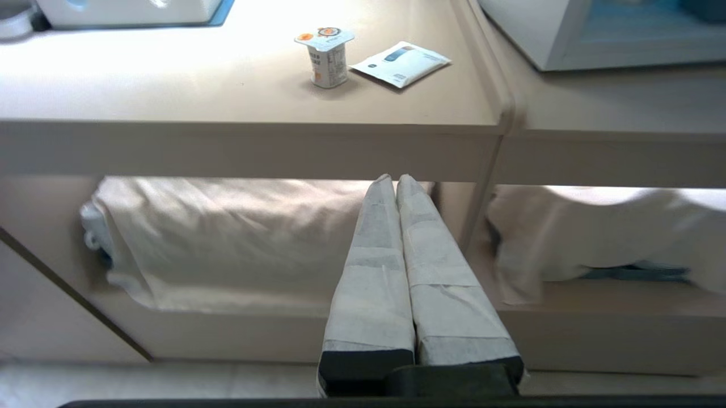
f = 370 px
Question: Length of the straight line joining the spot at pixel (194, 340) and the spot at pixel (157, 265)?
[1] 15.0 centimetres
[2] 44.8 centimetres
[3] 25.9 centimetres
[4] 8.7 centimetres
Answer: 3

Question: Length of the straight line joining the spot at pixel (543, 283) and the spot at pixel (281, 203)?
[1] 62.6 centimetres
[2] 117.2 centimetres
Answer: 1

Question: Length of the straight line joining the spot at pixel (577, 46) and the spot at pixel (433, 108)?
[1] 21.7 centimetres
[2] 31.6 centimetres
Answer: 1

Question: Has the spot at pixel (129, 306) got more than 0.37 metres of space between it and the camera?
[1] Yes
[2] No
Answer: 1

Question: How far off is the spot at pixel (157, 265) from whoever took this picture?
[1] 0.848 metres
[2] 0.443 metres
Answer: 1

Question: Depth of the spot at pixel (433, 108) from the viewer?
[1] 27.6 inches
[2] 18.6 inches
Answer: 2

